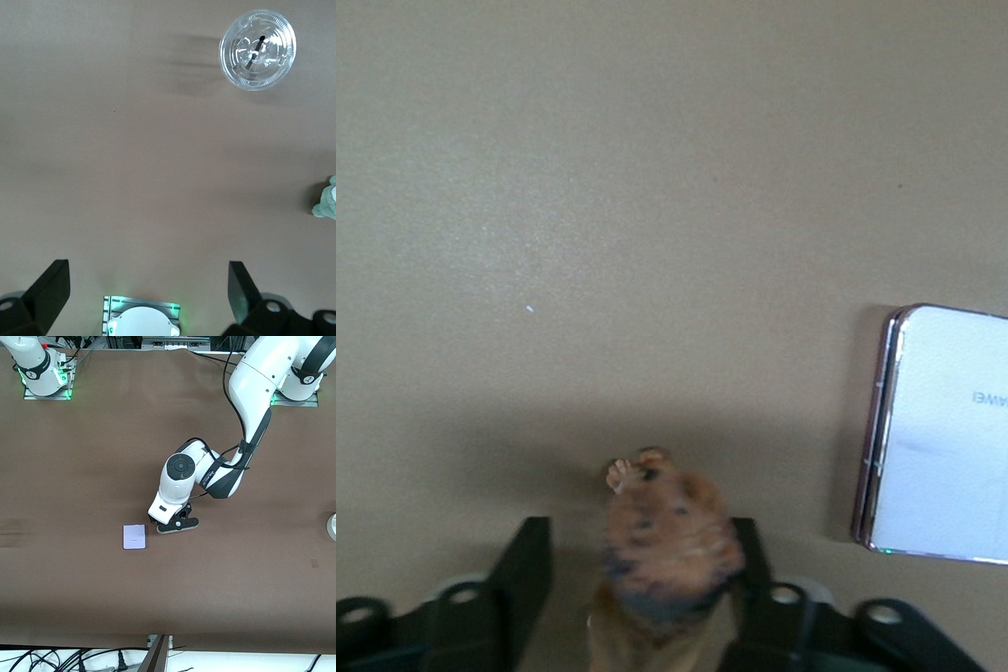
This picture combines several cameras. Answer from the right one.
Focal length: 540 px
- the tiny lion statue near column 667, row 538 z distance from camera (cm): 12
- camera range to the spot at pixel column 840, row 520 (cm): 19
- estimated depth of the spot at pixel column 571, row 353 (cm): 18
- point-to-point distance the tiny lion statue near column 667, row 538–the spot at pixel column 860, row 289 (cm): 12
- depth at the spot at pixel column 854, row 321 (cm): 19
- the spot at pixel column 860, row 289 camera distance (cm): 19
